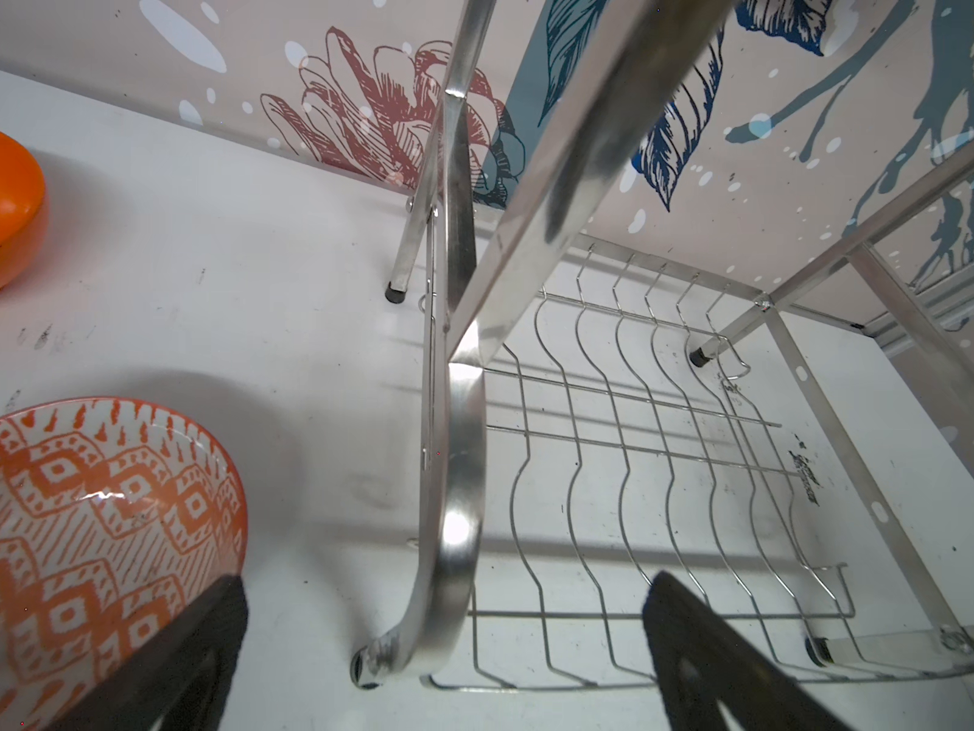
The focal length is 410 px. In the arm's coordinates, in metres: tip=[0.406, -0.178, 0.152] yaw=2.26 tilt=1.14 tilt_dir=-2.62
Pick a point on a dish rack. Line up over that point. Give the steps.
Dish rack: at (605, 463)
Spot straight below the gripper: (429, 600)
Error right in the image ≈ 0.177 m
Error up in the image ≈ 0.108 m
Image right, in the arm's axes = (cos(yaw), sin(yaw)) = (cos(2.26), sin(2.26)) = (-0.636, 0.772)
Image up, in the arm's axes = (-sin(yaw), cos(yaw)) = (-0.772, -0.636)
Move = error right · image right + error up · image up = 0.177 · (-0.636, 0.772) + 0.108 · (-0.772, -0.636) = (-0.196, 0.068) m
Target = tip + move = (0.406, -0.178) + (-0.196, 0.068) = (0.210, -0.110) m
Distance to move = √((-0.196)² + 0.068²) = 0.207 m
Lined up before the move (within 0.02 m)? 0.207 ≥ 0.02, so no
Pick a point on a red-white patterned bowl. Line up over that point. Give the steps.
Red-white patterned bowl: at (41, 544)
Spot straight below the gripper: (429, 600)
Error right in the image ≈ -0.133 m
Error up in the image ≈ 0.032 m
Image right, in the arm's axes = (cos(yaw), sin(yaw)) = (cos(2.26), sin(2.26)) = (-0.636, 0.772)
Image up, in the arm's axes = (-sin(yaw), cos(yaw)) = (-0.772, -0.636)
Move = error right · image right + error up · image up = -0.133 · (-0.636, 0.772) + 0.032 · (-0.772, -0.636) = (0.060, -0.123) m
Target = tip + move = (0.406, -0.178) + (0.060, -0.123) = (0.466, -0.301) m
Distance to move = √(0.060² + (-0.123)²) = 0.137 m
Lined up before the move (within 0.02 m)? 0.137 ≥ 0.02, so no
